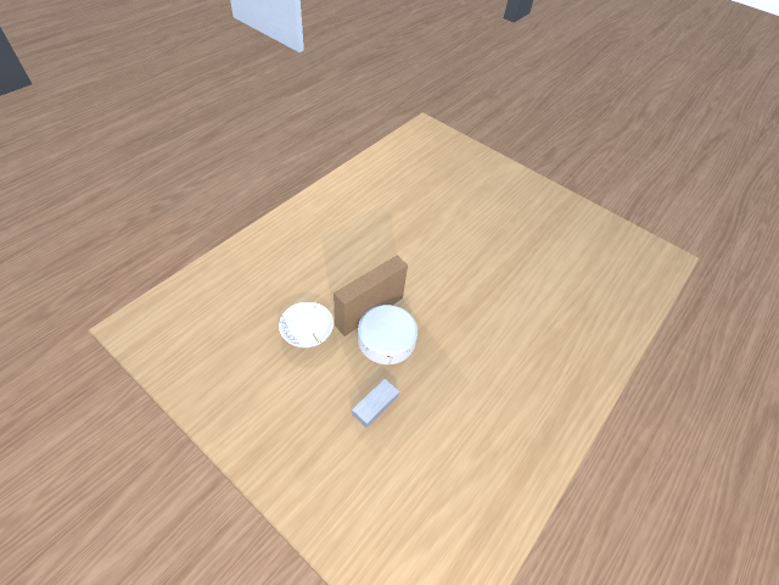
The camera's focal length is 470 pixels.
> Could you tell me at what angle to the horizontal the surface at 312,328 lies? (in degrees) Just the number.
0
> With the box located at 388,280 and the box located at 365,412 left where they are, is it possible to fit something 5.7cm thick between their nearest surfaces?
Yes
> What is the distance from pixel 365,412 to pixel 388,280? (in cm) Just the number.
18.4
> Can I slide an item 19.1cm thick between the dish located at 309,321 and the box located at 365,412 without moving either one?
No
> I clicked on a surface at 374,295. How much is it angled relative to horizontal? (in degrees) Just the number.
90
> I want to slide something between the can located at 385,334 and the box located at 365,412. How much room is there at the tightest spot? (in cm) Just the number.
2.7
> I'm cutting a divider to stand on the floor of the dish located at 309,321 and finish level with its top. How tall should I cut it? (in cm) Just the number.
1.1
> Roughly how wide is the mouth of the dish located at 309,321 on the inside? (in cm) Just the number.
7.4
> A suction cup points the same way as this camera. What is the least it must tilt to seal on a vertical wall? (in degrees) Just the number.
53
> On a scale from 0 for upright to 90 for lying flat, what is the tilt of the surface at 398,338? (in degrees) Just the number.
90
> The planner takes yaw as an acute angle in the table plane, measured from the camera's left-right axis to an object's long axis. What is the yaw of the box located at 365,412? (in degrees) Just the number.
47
